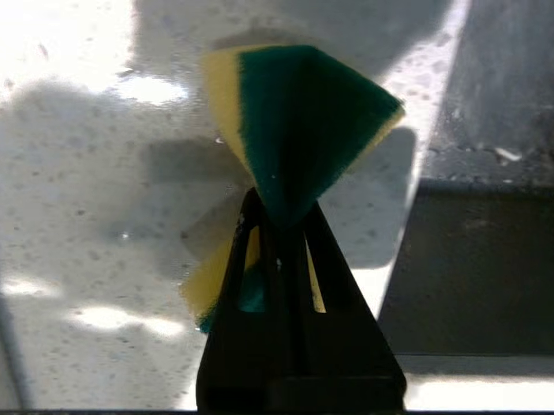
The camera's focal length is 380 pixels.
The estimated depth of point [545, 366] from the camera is 8 inches.
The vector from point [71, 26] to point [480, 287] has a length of 11 inches.
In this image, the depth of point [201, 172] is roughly 5 inches.
